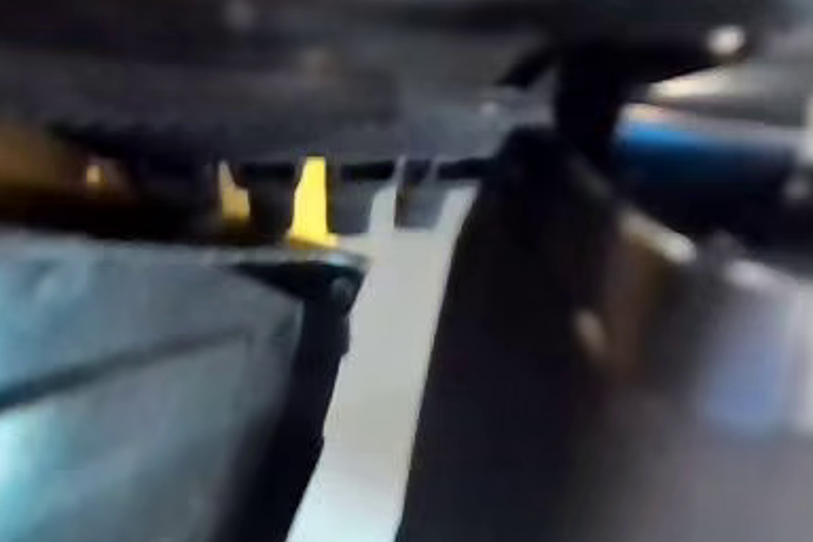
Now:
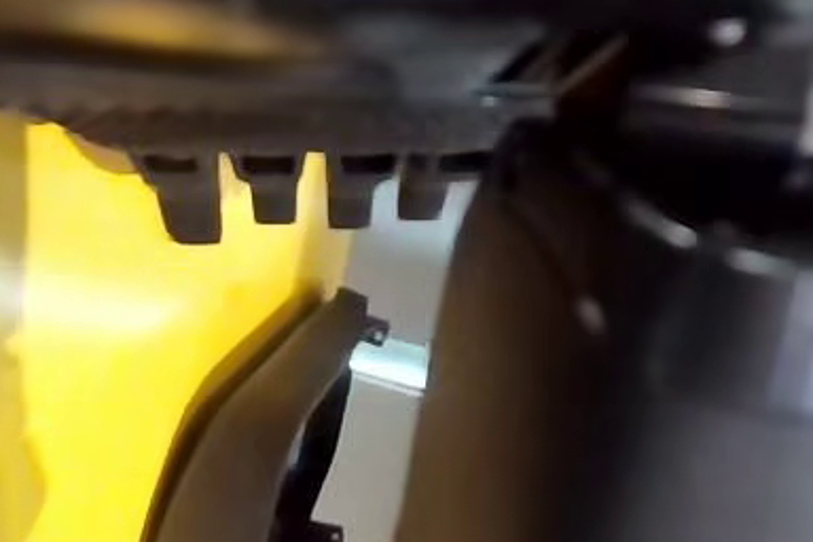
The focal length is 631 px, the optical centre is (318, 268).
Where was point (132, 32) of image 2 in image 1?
moved
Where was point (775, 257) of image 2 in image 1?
on the gripper
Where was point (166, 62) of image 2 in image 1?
on the gripper
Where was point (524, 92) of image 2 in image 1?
on the gripper
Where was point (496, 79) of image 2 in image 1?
on the gripper
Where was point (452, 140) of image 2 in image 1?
on the gripper
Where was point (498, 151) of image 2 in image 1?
on the gripper
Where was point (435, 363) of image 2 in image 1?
on the gripper
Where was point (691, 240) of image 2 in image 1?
on the gripper
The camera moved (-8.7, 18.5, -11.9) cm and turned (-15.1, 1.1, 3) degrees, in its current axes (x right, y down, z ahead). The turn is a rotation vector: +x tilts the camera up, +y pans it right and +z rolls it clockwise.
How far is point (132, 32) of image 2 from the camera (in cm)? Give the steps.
Match in image 1: it moved, so can't triangulate
Depth: about 5.1 cm
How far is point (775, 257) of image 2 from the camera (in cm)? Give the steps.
Match in image 1: it moves with the camera, so can't triangulate
Depth: about 4.0 cm
